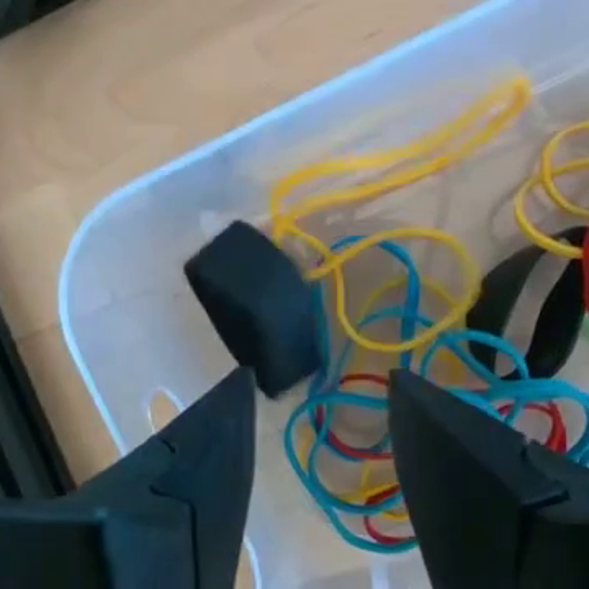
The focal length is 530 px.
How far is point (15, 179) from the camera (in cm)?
18.6
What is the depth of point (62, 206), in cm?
18.5
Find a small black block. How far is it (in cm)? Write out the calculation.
Location: (254, 292)
Opposite edges: (216, 238), (308, 375)
Size in the image = √((308 − 216)² + (375 − 238)²) = 165 px
Actual size ≈ 5.1 cm
Distance = focal length × actual size ÷ size in the image = 530 × 5.1 ÷ 165 = 16.4 cm
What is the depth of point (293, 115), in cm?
17.2
